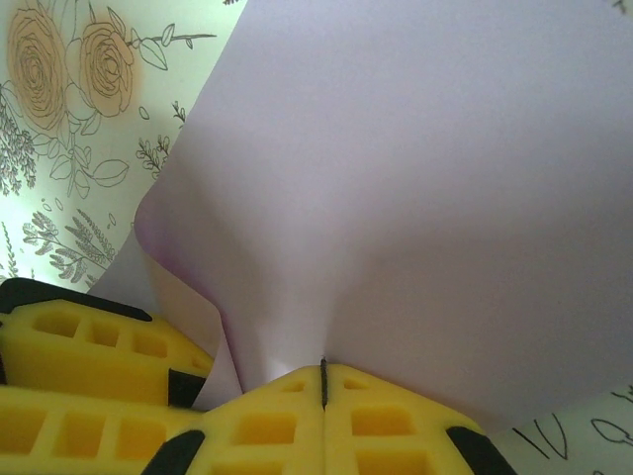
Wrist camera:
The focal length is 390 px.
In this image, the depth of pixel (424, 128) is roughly 6.8 centimeters.
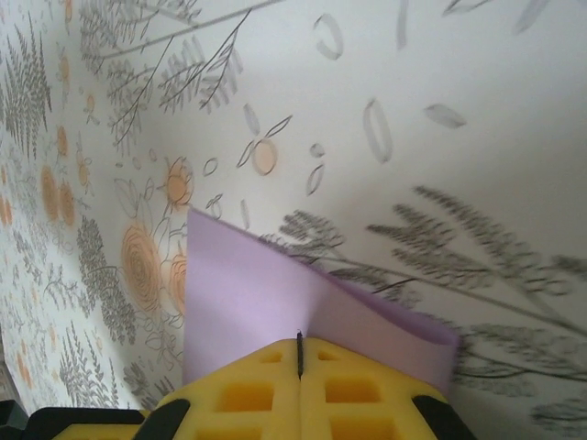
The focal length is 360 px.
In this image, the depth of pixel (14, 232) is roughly 36.8 centimeters.
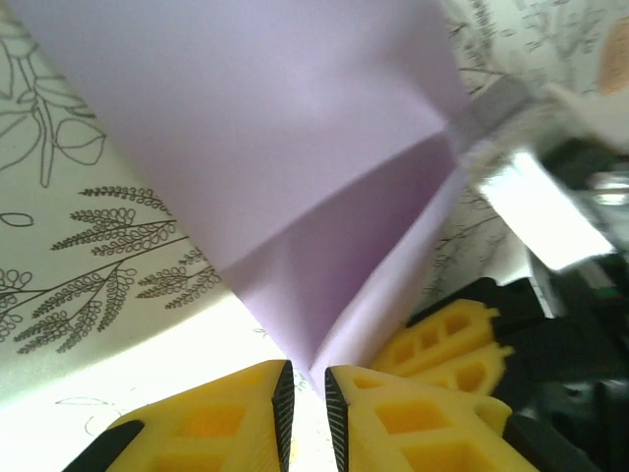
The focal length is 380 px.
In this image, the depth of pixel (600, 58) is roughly 17.5 centimeters.
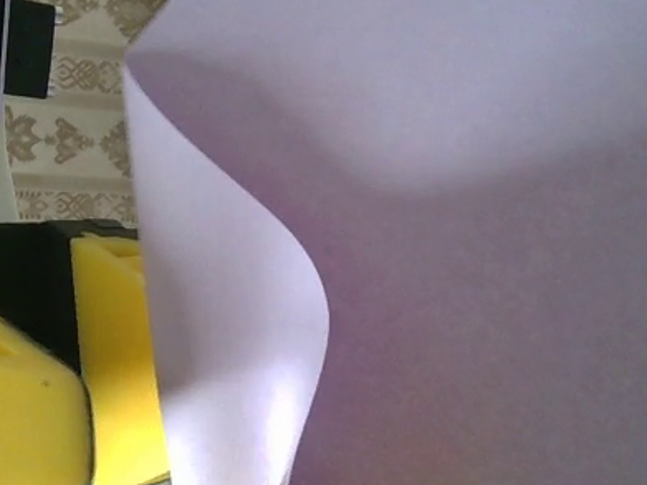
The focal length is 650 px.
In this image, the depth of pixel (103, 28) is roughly 67.8 centimeters.
